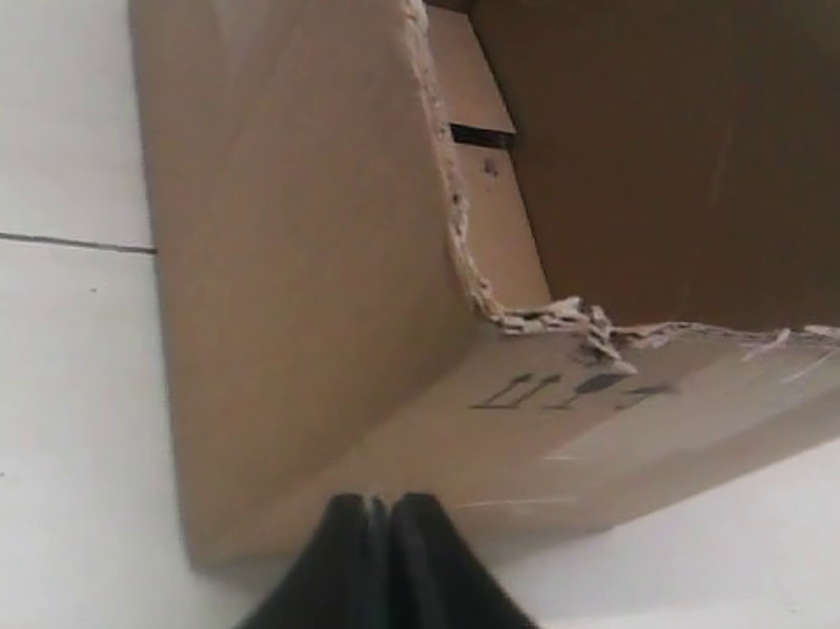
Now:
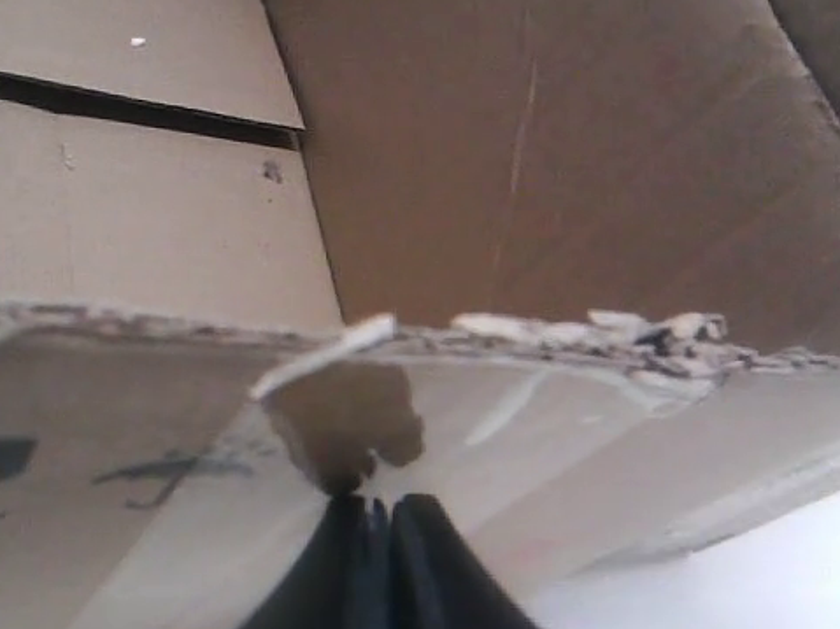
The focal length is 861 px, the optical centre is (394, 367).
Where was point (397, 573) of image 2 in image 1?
on the gripper
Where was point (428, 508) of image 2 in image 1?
on the gripper
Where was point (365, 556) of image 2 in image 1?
on the gripper
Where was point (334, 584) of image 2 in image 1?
on the gripper
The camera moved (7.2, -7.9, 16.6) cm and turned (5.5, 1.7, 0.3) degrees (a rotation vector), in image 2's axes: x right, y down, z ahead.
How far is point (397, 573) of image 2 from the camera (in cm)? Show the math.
Match in image 1: it moves with the camera, so can't triangulate
Estimated depth ~ 10.2 cm
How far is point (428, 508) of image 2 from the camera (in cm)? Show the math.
Match in image 1: it moves with the camera, so can't triangulate
Estimated depth ~ 11.2 cm
